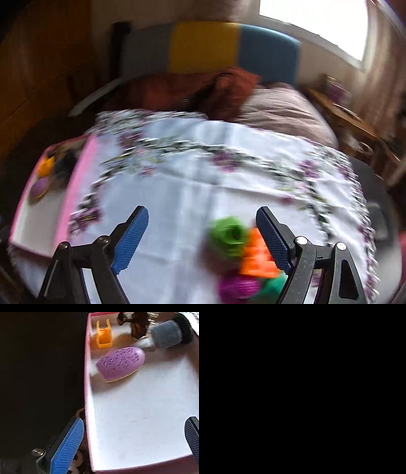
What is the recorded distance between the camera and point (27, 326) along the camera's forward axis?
38.1 centimetres

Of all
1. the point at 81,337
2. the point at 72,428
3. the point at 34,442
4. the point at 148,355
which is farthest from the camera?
the point at 81,337

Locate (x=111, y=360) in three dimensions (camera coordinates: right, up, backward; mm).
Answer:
(16, 44, -221)

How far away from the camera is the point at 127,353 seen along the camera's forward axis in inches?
8.73

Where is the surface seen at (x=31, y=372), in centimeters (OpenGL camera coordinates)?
(-11.9, 3.1, -27.1)

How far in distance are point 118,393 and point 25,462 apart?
0.161 metres

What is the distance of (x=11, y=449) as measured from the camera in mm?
193

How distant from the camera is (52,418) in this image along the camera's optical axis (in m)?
0.212

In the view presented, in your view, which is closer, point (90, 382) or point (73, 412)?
point (73, 412)

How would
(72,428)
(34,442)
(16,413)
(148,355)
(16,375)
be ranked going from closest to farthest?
1. (72,428)
2. (34,442)
3. (16,413)
4. (148,355)
5. (16,375)

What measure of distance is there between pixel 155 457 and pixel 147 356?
15.6 cm

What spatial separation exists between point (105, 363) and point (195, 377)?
131 millimetres

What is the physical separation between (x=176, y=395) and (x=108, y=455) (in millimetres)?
114

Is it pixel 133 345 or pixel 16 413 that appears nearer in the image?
pixel 16 413

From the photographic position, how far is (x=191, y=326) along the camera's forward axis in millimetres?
215

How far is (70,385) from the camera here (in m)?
0.241

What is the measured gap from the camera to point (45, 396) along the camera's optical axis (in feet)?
0.776

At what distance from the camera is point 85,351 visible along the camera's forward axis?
23.5cm

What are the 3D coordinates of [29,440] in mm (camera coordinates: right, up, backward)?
(-93, -63, -198)

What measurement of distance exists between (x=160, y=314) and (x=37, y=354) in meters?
0.265

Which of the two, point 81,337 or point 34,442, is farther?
point 81,337

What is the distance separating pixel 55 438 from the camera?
0.090 metres
